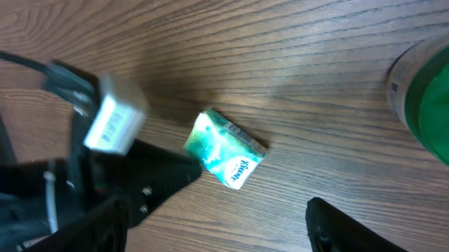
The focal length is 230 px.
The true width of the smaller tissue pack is 2.9 inches.
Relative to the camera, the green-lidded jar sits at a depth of 4.4 inches.
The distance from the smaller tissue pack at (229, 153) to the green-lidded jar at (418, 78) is 5.8 inches.
